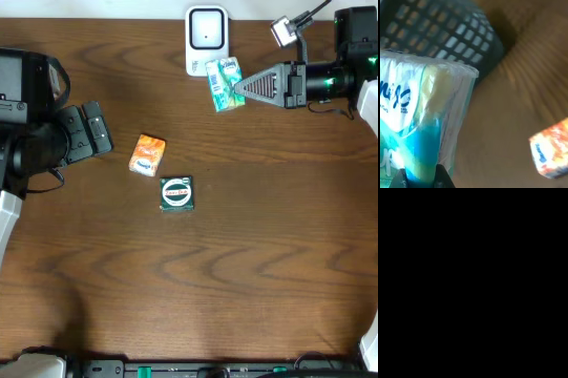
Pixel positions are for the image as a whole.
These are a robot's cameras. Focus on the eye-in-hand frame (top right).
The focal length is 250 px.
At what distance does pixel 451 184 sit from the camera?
77mm

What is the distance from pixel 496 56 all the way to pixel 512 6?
15.5cm

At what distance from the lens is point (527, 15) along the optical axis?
22.45 inches

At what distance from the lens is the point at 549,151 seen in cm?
33.8

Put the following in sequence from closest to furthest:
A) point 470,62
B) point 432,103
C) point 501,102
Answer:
1. point 432,103
2. point 501,102
3. point 470,62

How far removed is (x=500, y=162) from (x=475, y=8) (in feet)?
1.110

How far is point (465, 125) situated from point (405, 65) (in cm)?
48.7

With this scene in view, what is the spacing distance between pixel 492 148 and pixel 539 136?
4.69 inches

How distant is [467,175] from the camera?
0.473 m

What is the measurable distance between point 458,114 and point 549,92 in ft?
1.186

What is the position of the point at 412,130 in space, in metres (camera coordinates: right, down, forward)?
(-0.018, 0.011, 0.072)

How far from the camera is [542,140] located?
350mm

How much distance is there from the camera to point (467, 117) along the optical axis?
0.561 meters

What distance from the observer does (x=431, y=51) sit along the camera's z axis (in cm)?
50.1

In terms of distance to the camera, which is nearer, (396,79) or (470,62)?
(396,79)

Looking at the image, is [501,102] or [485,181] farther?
[501,102]

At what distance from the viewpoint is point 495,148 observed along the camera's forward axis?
45.2 cm

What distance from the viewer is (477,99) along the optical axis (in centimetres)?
56.4

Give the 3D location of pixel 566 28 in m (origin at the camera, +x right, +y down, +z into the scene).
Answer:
(0.148, -0.108, 0.461)

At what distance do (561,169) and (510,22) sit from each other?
384mm

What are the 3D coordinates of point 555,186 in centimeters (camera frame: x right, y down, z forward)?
(9.7, 11.4, 34.2)

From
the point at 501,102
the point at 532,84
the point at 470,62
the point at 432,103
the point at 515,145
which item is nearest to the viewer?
the point at 432,103

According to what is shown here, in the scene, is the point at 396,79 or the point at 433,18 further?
the point at 433,18
